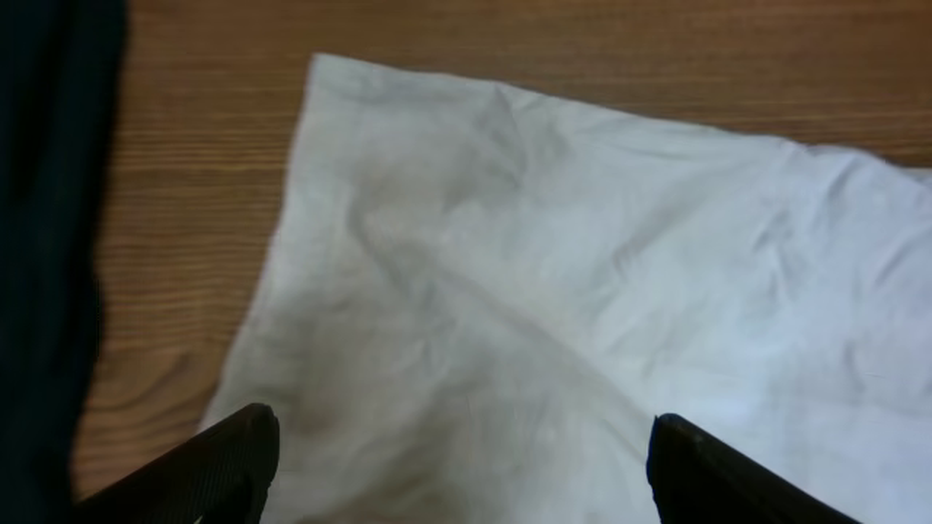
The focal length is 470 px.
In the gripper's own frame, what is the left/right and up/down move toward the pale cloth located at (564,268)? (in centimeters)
5.0 cm to the right, 3.7 cm down.

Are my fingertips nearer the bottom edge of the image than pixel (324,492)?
No.

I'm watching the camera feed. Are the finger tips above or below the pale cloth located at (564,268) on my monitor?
Below.

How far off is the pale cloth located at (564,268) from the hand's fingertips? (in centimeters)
15.9 cm.

